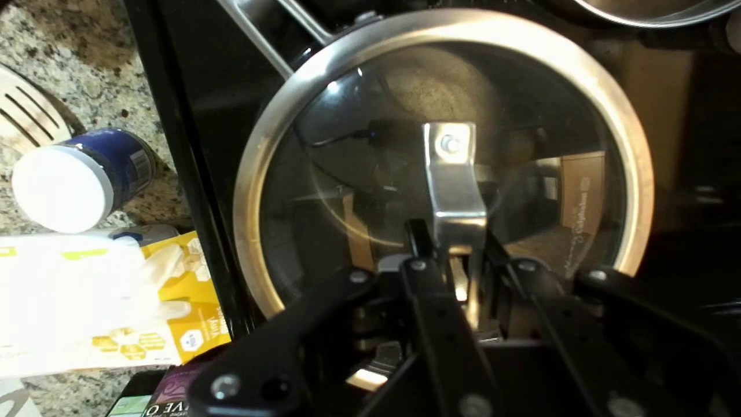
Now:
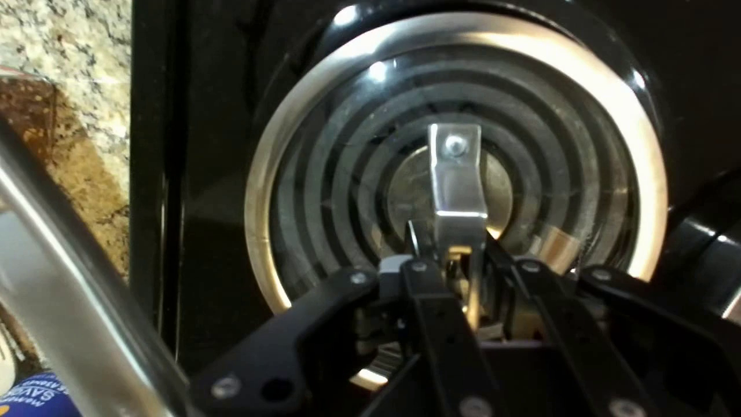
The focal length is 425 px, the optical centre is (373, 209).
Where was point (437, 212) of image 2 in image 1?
moved
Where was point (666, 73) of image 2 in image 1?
out of view
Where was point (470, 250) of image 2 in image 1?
moved
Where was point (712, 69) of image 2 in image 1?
out of view
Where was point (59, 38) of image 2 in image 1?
out of view
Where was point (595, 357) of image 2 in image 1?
on the gripper
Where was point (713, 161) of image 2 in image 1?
out of view
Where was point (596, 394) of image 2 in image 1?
on the gripper
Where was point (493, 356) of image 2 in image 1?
on the gripper
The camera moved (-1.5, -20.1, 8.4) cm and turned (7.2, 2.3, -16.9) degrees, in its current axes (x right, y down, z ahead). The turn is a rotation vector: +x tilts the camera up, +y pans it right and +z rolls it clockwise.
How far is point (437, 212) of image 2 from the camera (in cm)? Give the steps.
Match in image 1: it moved, so can't triangulate
Depth ~ 14.8 cm
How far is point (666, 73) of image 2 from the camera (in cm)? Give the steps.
Match in image 1: out of view, so can't triangulate
Depth ~ 18.4 cm
